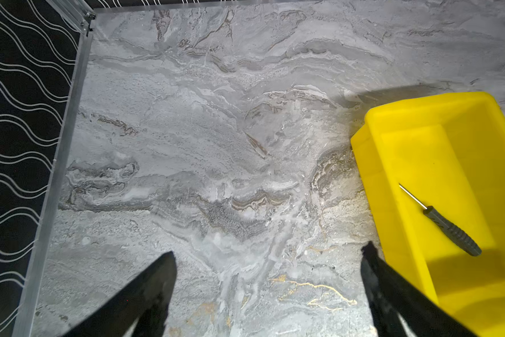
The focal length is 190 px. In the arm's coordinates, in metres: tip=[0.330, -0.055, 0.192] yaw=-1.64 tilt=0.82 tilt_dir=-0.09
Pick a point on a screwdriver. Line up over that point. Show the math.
Screwdriver: at (452, 231)
Where the gripper would land: (269, 246)
Gap right in the picture ≈ 0.249 m
Gap up in the picture ≈ 0.016 m
Picture right, in the arm's axes = (cos(yaw), sin(yaw)) = (cos(-1.64), sin(-1.64)) = (-0.069, -0.998)
Picture up, in the arm's axes = (-sin(yaw), cos(yaw)) = (0.998, -0.069)
Move = gap right × picture right + gap up × picture up = 0.249 × (-0.069, -0.998) + 0.016 × (0.998, -0.069) = (-0.001, -0.250) m
Goal = tip + move = (0.330, -0.055) + (-0.001, -0.250) = (0.329, -0.305) m
Distance to move = √((-0.001)² + (-0.250)²) = 0.250 m
Lined up already (within 0.02 m)? 0.250 ≥ 0.02, so no
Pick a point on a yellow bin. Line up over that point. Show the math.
Yellow bin: at (439, 144)
Where the gripper would land: (269, 246)
Gap right in the picture ≈ 0.277 m
Gap up in the picture ≈ 0.141 m
Picture right, in the arm's axes = (cos(yaw), sin(yaw)) = (cos(-1.64), sin(-1.64)) = (-0.069, -0.998)
Picture up, in the arm's axes = (-sin(yaw), cos(yaw)) = (0.998, -0.069)
Move = gap right × picture right + gap up × picture up = 0.277 × (-0.069, -0.998) + 0.141 × (0.998, -0.069) = (0.122, -0.286) m
Goal = tip + move = (0.330, -0.055) + (0.122, -0.286) = (0.452, -0.341) m
Distance to move = √(0.122² + (-0.286)²) = 0.311 m
Lined up already (within 0.02 m)? 0.311 ≥ 0.02, so no
